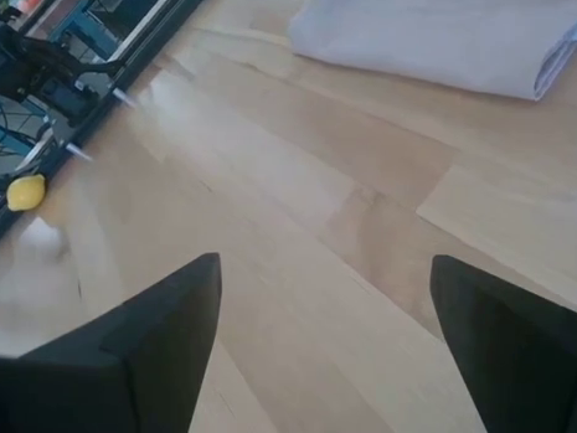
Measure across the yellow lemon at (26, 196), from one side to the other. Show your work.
True size ≈ 4.5 cm
Edge pixels: (24, 178), (28, 208)
Apparent size = √((28 - 24)² + (208 - 178)²) = 30 px
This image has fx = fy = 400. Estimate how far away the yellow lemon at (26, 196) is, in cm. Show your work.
Distance = focal length · true size / apparent size = 400 · 4.5 / 30 = 60.0 cm
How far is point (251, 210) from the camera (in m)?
0.318
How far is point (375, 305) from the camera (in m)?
0.221
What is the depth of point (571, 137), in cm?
20.5
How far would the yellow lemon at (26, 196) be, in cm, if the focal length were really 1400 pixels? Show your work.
Distance = focal length · true size / apparent size = 1400 · 4.5 / 30 = 210.0 cm
